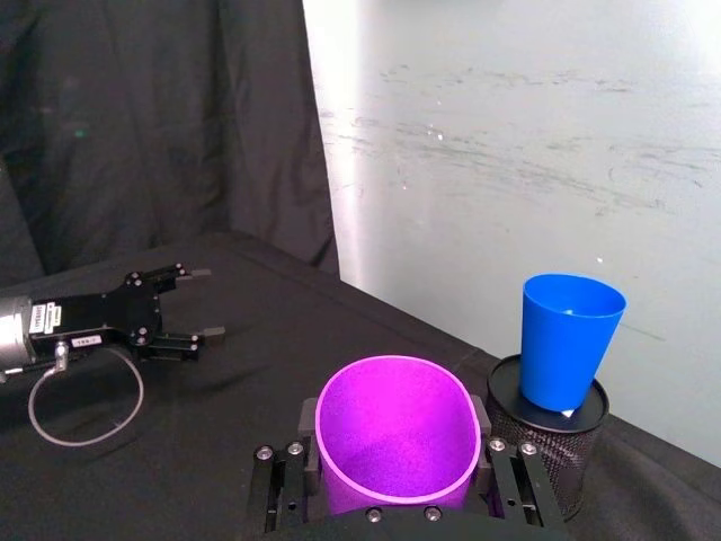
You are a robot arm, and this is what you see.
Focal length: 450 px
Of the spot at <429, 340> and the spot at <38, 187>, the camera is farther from the spot at <38, 187>.
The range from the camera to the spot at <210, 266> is 0.74 m.
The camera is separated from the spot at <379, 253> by 1.05 m.
